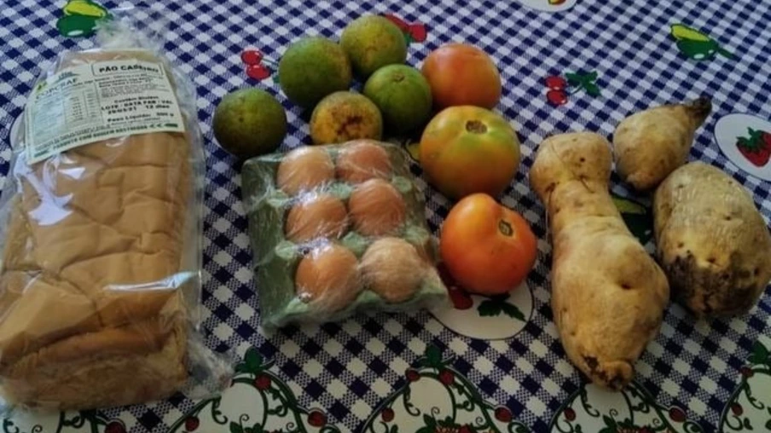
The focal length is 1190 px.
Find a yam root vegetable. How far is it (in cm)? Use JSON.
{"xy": [596, 262], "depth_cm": 89.0}
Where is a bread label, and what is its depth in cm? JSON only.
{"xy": [100, 106], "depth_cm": 89.0}
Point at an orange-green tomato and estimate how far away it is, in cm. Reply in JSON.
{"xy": [469, 152], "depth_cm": 94.6}
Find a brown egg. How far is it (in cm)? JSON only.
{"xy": [328, 278], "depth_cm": 86.7}
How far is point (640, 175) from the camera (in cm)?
98.9
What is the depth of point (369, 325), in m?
0.910
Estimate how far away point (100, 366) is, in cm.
80.5
